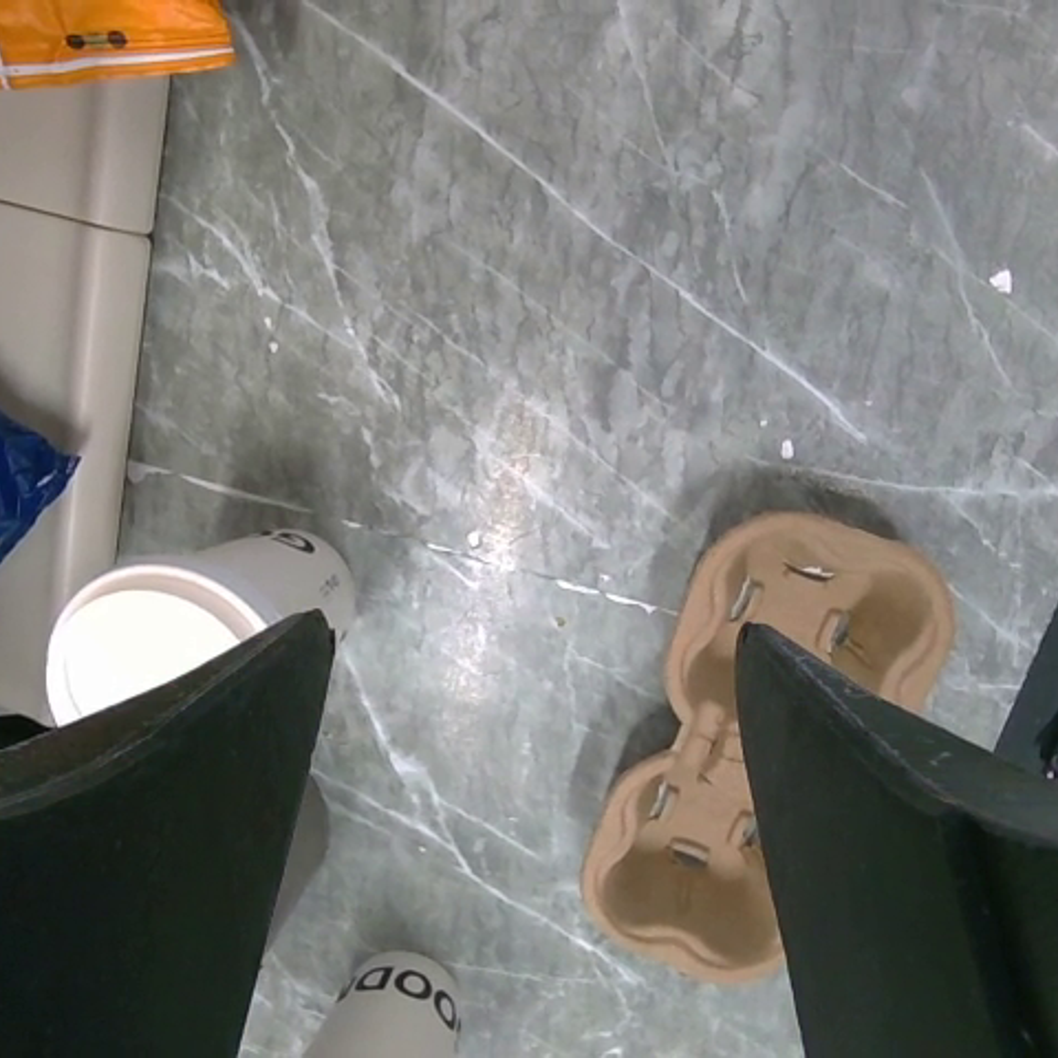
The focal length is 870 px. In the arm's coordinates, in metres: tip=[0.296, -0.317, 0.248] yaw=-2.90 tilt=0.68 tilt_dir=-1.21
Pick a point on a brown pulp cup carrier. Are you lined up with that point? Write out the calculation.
Brown pulp cup carrier: at (671, 876)
Going straight down, the gripper lands at: (605, 466)
Error right in the picture: about 0.036 m
Error up in the picture: about -0.193 m
Picture right, in the arm's axes = (cos(yaw), sin(yaw)) = (cos(-2.90), sin(-2.90)) = (-0.971, -0.239)
Picture up, in the arm's axes = (-sin(yaw), cos(yaw)) = (0.239, -0.971)
Move = error right * picture right + error up * picture up = 0.036 * (-0.971, -0.239) + (-0.193) * (0.239, -0.971) = (-0.081, 0.179) m
Target = tip + move = (0.296, -0.317) + (-0.081, 0.179) = (0.215, -0.138) m
Length of the move = sqrt((-0.081)^2 + 0.179^2) = 0.196 m
Lined up (within 0.02 m)? 0.196 >= 0.02, so no
